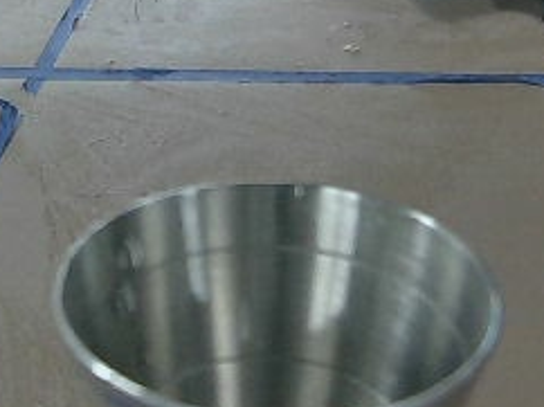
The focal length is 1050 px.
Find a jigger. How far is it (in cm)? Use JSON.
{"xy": [284, 342], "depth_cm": 20.7}
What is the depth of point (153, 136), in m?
0.501
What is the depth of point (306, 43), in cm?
55.9
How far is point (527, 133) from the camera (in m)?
0.471
